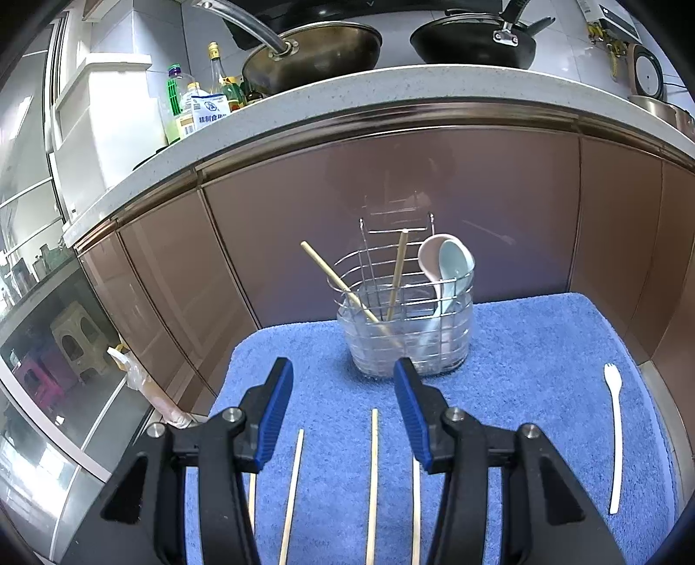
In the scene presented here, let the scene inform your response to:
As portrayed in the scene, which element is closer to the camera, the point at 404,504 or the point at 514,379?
the point at 404,504

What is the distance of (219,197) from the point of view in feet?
1.130

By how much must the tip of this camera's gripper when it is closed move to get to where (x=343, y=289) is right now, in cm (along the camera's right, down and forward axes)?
(-0.1, -3.8, 14.1)

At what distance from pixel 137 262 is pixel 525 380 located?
686mm

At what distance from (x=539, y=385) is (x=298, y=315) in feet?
1.237

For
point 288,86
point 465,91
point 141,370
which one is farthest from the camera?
point 141,370

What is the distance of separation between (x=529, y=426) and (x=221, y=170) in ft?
1.338

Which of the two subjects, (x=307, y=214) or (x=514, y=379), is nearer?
(x=514, y=379)

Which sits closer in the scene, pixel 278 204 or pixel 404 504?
pixel 404 504

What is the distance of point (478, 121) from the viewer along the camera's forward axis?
0.247m

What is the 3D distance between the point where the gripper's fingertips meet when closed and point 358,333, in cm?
14.3

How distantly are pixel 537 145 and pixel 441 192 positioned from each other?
16.3 centimetres

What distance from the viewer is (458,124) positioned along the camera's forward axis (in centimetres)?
25.4

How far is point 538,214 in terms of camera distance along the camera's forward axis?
297mm

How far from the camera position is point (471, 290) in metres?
0.259

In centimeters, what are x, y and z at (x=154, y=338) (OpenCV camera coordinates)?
(-48.8, 11.7, 55.6)

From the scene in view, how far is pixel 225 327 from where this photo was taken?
0.488m

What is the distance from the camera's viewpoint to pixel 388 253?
0.366 metres

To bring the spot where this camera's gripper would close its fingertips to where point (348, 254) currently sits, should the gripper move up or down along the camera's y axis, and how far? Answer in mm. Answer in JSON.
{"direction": "up", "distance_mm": 89}

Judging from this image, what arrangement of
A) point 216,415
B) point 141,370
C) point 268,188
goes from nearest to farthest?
point 216,415 < point 268,188 < point 141,370

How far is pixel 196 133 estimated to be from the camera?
28.1 cm

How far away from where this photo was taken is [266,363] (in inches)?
14.94

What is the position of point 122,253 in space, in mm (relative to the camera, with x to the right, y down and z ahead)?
(-473, -85, 420)

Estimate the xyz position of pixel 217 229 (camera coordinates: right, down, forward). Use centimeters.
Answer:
(-19.6, -9.7, 37.2)

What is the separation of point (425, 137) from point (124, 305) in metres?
0.733

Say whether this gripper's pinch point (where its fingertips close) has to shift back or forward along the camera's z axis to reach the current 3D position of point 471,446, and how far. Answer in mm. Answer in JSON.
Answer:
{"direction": "back", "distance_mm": 71}

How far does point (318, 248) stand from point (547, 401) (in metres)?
0.357
